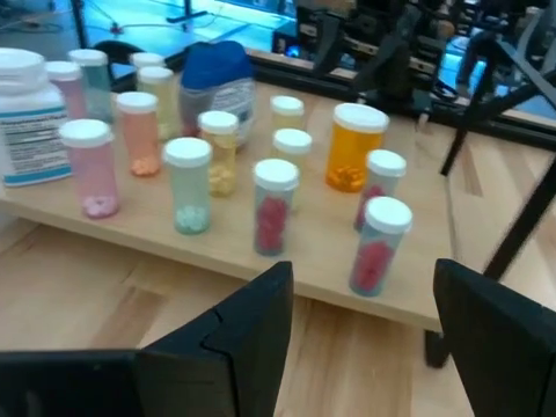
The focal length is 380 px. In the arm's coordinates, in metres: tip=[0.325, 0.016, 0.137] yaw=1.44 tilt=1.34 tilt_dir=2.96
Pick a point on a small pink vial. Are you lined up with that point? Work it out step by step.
Small pink vial: pixel (64, 71)
Going straight down, the gripper lands: below the image
Offset right in the image ≈ -0.216 m
Offset up in the image ≈ 0.223 m
Image right, in the arm's axes = (cos(yaw), sin(yaw)) = (cos(1.44), sin(1.44)) = (0.130, 0.991)
Image up, in the arm's axes = (-sin(yaw), cos(yaw)) = (-0.991, 0.130)
Move = offset right * image right + offset up * image up = -0.216 * (0.130, 0.991) + 0.223 * (-0.991, 0.130) = (-0.249, -0.185) m
Target = tip + move = (0.325, 0.016) + (-0.249, -0.185) = (0.076, -0.169) m
Distance to move = sqrt((-0.249)^2 + (-0.185)^2) = 0.310 m
Lined up (within 0.02 m)? 0.310 >= 0.02, so no
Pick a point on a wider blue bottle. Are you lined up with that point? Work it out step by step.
Wider blue bottle: pixel (216, 88)
Going straight down, the gripper lands: below the image
Offset right in the image ≈ -0.098 m
Offset up in the image ≈ 0.224 m
Image right, in the arm's axes = (cos(yaw), sin(yaw)) = (cos(1.44), sin(1.44)) = (0.130, 0.991)
Image up, in the arm's axes = (-sin(yaw), cos(yaw)) = (-0.991, 0.130)
Move = offset right * image right + offset up * image up = -0.098 * (0.130, 0.991) + 0.224 * (-0.991, 0.130) = (-0.235, -0.068) m
Target = tip + move = (0.325, 0.016) + (-0.235, -0.068) = (0.090, -0.052) m
Distance to move = sqrt((-0.235)^2 + (-0.068)^2) = 0.245 m
Lined up (within 0.02 m)? 0.245 >= 0.02, so no
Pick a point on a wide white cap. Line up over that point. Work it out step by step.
Wide white cap: pixel (388, 216)
Going straight down, the gripper lands: below the image
Offset right in the image ≈ 0.030 m
Offset up in the image ≈ 0.090 m
Image right, in the arm's axes = (cos(yaw), sin(yaw)) = (cos(1.44), sin(1.44)) = (0.130, 0.991)
Image up, in the arm's axes = (-sin(yaw), cos(yaw)) = (-0.991, 0.130)
Move = offset right * image right + offset up * image up = 0.030 * (0.130, 0.991) + 0.090 * (-0.991, 0.130) = (-0.085, 0.041) m
Target = tip + move = (0.325, 0.016) + (-0.085, 0.041) = (0.240, 0.057) m
Distance to move = sqrt((-0.085)^2 + 0.041^2) = 0.094 m
Lined up already (within 0.02 m)? 0.094 >= 0.02, so no
